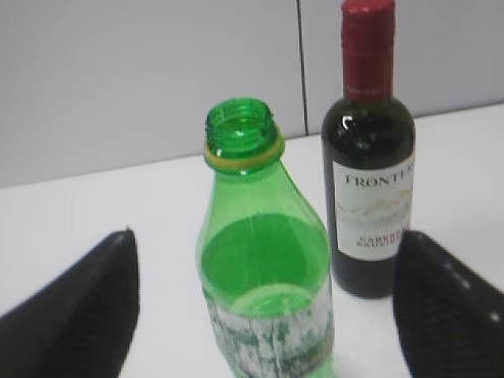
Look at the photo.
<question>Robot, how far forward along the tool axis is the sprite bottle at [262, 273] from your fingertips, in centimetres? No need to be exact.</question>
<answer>Approx. 8 centimetres.</answer>
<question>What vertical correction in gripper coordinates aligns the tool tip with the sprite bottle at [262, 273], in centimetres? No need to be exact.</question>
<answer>Down by 6 centimetres.</answer>
